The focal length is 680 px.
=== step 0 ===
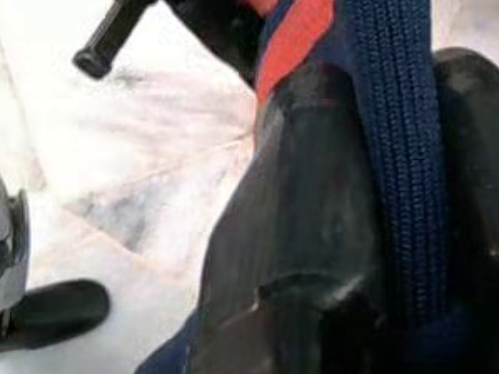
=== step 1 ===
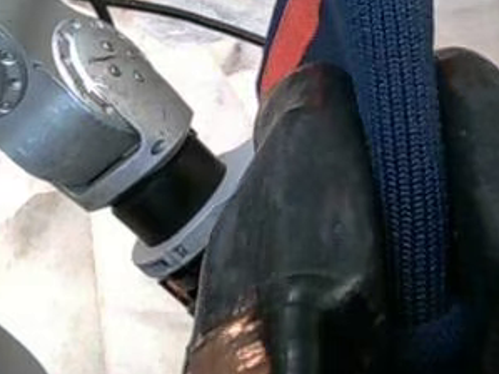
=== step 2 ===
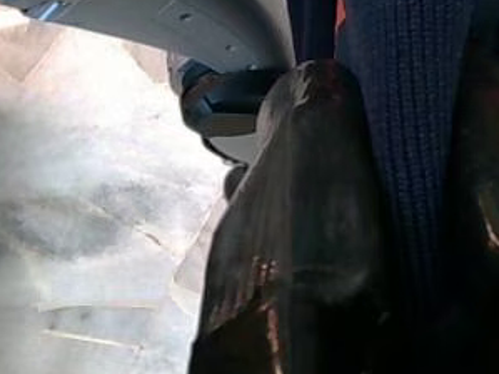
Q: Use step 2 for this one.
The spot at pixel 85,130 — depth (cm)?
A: 91.6
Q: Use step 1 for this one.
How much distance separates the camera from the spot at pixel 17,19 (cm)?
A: 25.5
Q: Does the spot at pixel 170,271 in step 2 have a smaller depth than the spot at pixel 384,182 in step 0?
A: no
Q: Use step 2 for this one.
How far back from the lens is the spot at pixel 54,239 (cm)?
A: 88.9
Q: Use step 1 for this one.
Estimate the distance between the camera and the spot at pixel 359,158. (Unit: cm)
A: 6.3
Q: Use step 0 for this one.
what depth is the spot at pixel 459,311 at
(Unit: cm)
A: 6.5
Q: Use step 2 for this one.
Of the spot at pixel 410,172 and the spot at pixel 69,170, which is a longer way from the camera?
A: spot at pixel 69,170
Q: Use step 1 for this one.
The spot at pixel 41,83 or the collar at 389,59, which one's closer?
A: collar at 389,59
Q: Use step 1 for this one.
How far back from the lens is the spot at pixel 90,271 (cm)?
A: 102.7
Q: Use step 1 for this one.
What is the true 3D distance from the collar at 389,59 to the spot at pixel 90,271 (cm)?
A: 100.0
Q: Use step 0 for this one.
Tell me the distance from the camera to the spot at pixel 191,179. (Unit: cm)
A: 95.8
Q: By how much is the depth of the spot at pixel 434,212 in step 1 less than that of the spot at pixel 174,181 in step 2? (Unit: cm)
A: 79.7
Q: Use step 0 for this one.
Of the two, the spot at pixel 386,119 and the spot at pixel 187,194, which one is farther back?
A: spot at pixel 187,194
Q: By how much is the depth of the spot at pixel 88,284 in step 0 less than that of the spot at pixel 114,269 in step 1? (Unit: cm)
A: 15.6
